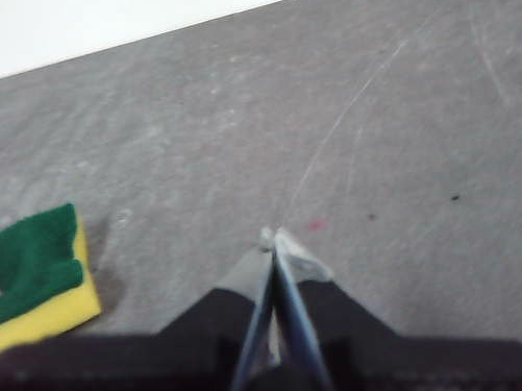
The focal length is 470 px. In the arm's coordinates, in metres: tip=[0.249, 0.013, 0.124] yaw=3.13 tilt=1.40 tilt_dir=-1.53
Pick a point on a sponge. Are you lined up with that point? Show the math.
Sponge: at (35, 274)
Spot straight below the gripper: below the picture
Error right in the picture ≈ -0.171 m
Error up in the picture ≈ 0.107 m
Picture right, in the arm's axes = (cos(yaw), sin(yaw)) = (cos(3.13), sin(3.13)) = (-1.000, 0.012)
Picture up, in the arm's axes = (-sin(yaw), cos(yaw)) = (-0.012, -1.000)
Move = error right × picture right + error up × picture up = -0.171 × (-1.000, 0.012) + 0.107 × (-0.012, -1.000) = (0.170, -0.109) m
Target = tip + move = (0.249, 0.013) + (0.170, -0.109) = (0.419, -0.096) m
Length of the move = √(0.170² + (-0.109)²) = 0.202 m
Lined up (within 0.02 m)? 0.202 ≥ 0.02, so no
